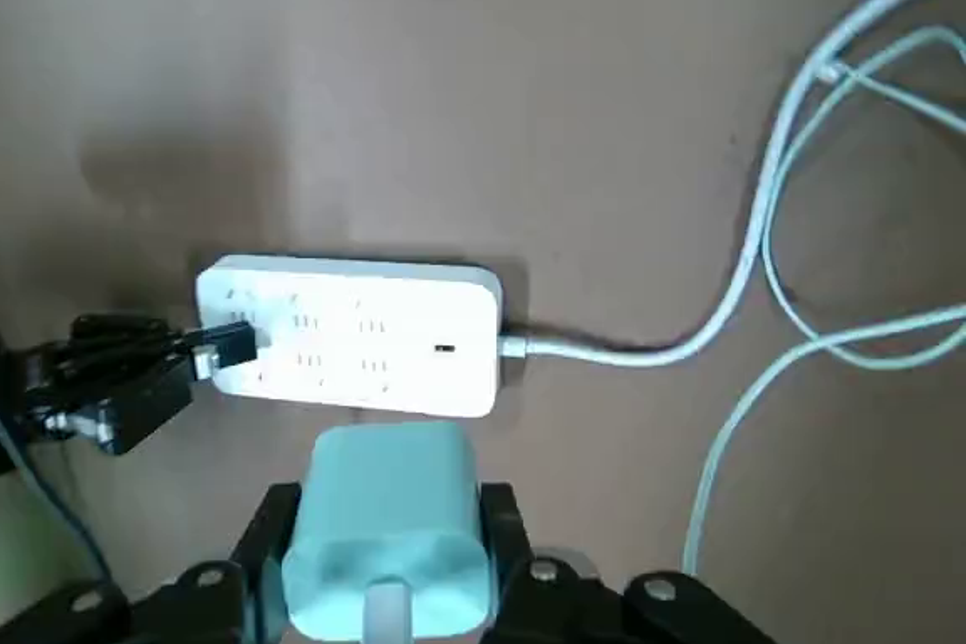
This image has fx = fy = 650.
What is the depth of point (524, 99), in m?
0.35
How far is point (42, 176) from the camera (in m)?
0.42
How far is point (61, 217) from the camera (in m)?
0.42
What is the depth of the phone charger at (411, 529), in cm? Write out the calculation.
Actual size ≈ 3.7 cm
Endpoints: (292, 535), (479, 527)
Apparent size = √((479 − 292)² + (535 − 527)²) = 187 px
Depth = focal length × actual size ÷ apparent size = 650 × 3.7 ÷ 187 = 12.9 cm
